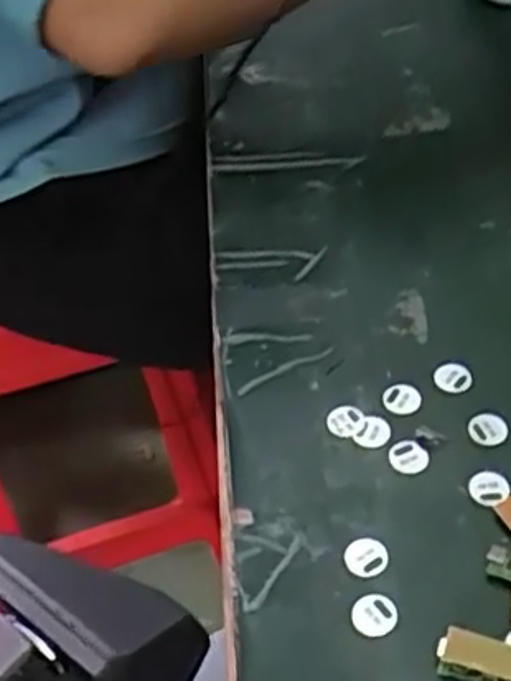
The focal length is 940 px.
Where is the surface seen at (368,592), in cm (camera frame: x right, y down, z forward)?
(4.4, 9.8, 35.8)

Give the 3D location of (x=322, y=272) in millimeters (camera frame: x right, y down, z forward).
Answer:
(36, -36, 498)

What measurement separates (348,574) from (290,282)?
17.8 cm

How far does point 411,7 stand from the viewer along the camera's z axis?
2.297ft

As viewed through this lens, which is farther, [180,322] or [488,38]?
[180,322]

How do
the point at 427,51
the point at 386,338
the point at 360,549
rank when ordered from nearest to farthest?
1. the point at 360,549
2. the point at 386,338
3. the point at 427,51

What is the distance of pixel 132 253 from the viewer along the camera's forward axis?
85.2 cm

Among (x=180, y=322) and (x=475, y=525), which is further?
(x=180, y=322)

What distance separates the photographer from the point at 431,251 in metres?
0.50

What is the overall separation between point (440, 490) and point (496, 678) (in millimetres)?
89

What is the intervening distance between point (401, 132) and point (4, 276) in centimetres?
42.9

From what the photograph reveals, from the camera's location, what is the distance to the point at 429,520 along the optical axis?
37.9cm

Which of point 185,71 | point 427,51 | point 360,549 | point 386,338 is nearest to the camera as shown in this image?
point 360,549

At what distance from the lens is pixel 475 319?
0.46 meters

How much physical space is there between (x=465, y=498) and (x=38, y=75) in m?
0.49

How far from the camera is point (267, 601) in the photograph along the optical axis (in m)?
0.36

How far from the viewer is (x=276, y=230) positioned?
523 millimetres

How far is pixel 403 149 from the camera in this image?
58.9 cm

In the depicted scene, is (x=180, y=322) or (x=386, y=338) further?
(x=180, y=322)

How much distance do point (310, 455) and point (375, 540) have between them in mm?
51

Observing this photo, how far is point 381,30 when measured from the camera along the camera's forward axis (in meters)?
0.70

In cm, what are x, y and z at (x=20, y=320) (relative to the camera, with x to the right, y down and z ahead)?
(-22.7, -1.8, 94.1)

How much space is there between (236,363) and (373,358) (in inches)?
2.60
